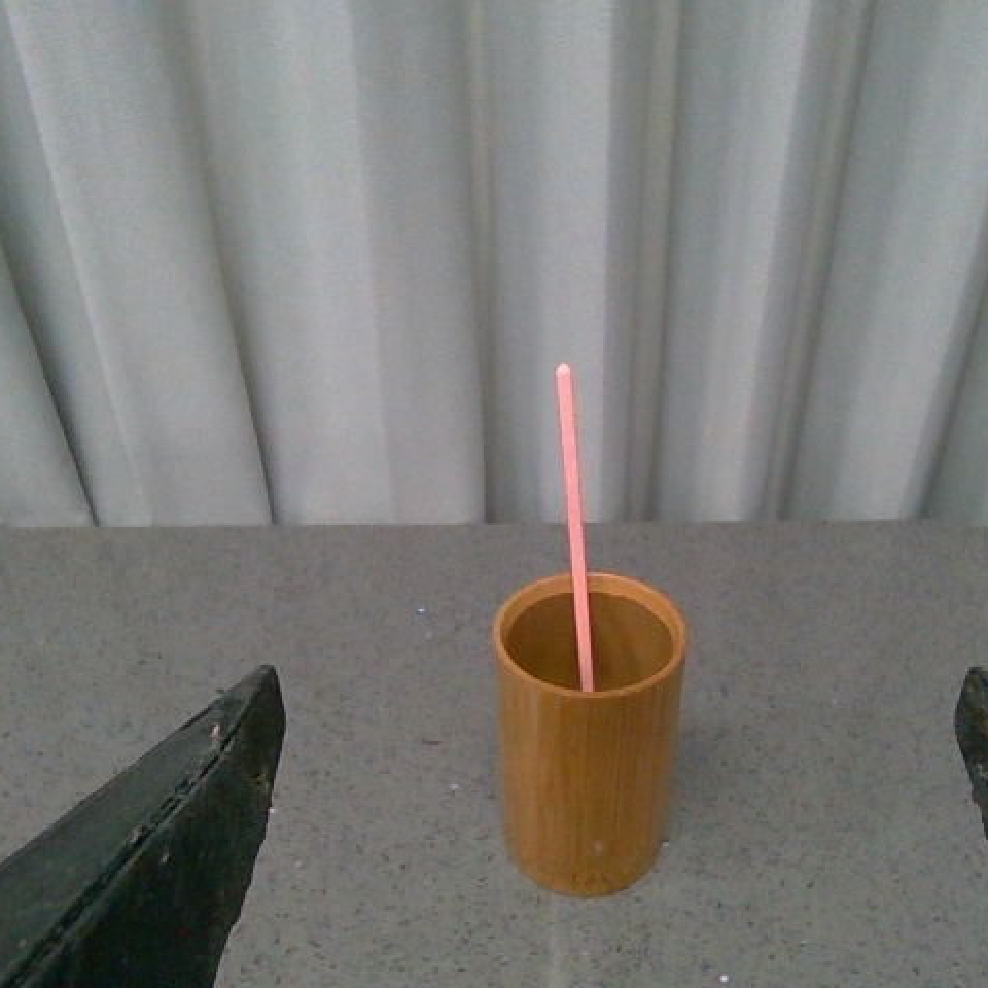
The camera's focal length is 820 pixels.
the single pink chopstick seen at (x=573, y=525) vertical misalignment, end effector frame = Down by 128 millimetres.
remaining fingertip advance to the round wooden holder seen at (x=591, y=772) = 164 millimetres.
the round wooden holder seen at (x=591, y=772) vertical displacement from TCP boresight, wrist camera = Down by 198 millimetres.
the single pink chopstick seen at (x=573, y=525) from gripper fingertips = 277 millimetres.
